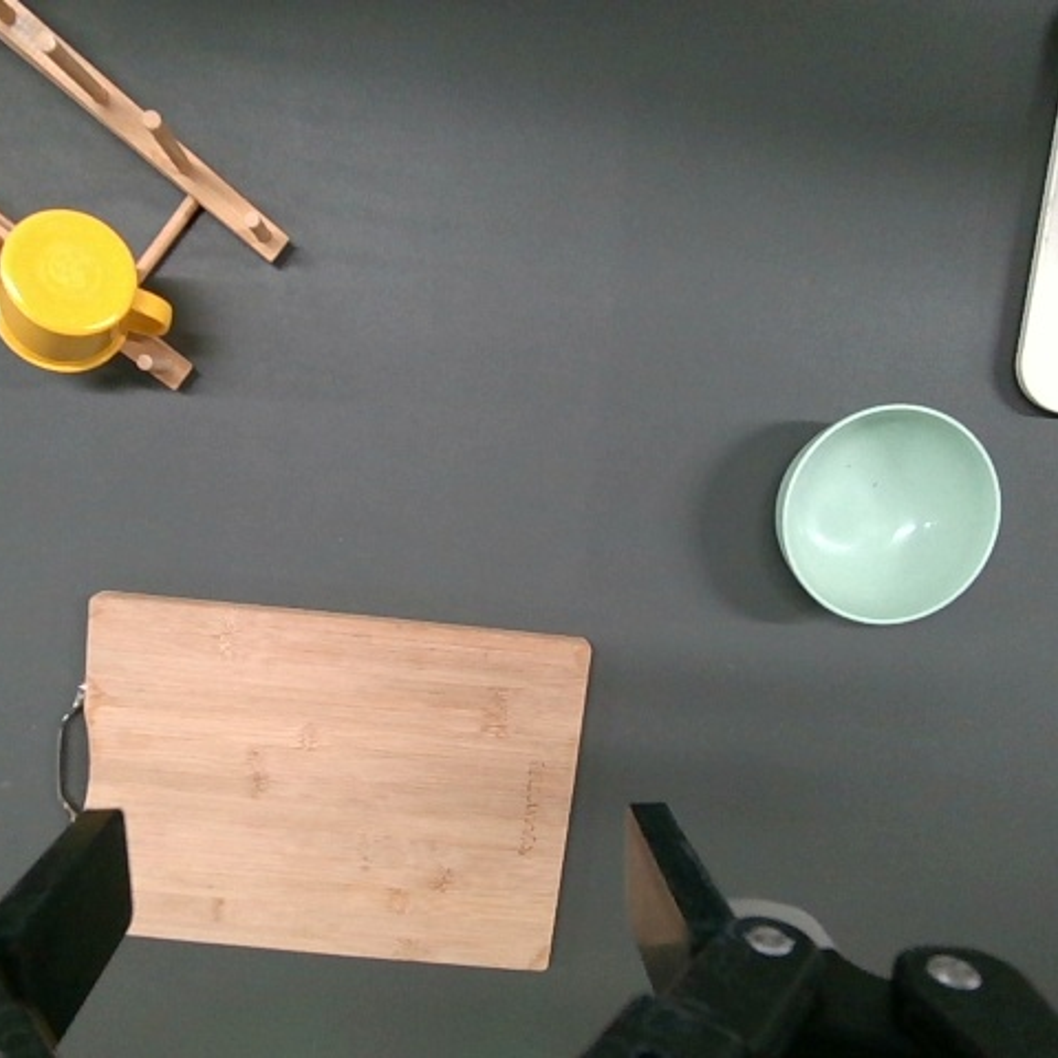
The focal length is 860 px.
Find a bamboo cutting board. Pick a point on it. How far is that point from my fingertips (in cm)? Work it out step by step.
Where the fingertips would meet: pixel (380, 861), depth ≈ 16.4 cm
Bamboo cutting board: pixel (336, 783), depth ≈ 57.6 cm
Ahead = object depth - fingertip depth = 57.6 - 16.4 = 41.2 cm
Right of the fingertips ≈ -5.6 cm
Down from the fingertips ≈ 10.3 cm
Distance = sqrt(ahead^2 + right^2 + down^2) = sqrt(41.2^2 + (-5.6)^2 + 10.3^2) = 42.8 cm
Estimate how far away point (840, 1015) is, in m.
0.099
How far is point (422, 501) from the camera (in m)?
0.565
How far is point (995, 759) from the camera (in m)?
0.593
